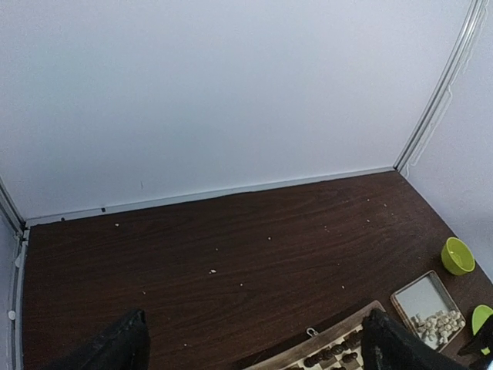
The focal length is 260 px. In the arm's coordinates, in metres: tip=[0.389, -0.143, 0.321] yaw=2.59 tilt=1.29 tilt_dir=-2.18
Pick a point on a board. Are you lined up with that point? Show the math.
Board: pixel (293, 358)
Going straight down, the gripper lands: below the picture
Gap right in the picture ≈ 0.110 m
Gap up in the picture ≈ 0.055 m
Picture right, in the arm's axes = (cos(yaw), sin(yaw)) = (cos(2.59), sin(2.59)) = (-0.852, 0.524)
Picture up, in the arm's axes = (-sin(yaw), cos(yaw)) = (-0.524, -0.852)
Move = gap right × picture right + gap up × picture up = 0.110 × (-0.852, 0.524) + 0.055 × (-0.524, -0.852) = (-0.123, 0.011) m
Goal = tip + move = (0.389, -0.143) + (-0.123, 0.011) = (0.266, -0.132) m
Distance to move = √((-0.123)² + 0.011²) = 0.123 m
Lined up (within 0.02 m)? 0.123 ≥ 0.02, so no
